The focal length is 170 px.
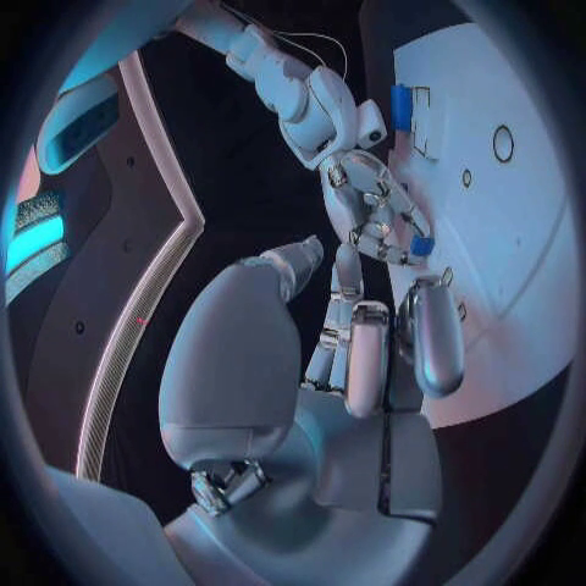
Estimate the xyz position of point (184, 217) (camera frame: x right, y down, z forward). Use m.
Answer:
(-1.177, -0.640, 1.462)

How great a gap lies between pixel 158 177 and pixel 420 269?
2.09 metres

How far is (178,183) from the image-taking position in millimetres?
1348

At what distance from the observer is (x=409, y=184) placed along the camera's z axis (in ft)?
0.71

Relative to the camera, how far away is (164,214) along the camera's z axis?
4.346 feet

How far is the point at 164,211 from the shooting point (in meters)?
1.32

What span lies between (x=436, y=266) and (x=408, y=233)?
0.328 feet

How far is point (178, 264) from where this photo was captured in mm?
1457

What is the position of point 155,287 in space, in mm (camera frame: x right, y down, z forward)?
(-1404, -46, 1309)

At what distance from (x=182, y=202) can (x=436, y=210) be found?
1990mm

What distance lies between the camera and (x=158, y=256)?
130.6cm

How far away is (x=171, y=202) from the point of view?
4.439 feet

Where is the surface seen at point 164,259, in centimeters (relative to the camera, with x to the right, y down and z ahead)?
(-132.8, -27.3, 134.9)

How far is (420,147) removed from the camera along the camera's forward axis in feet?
0.46

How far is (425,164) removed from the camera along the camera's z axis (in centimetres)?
16.3
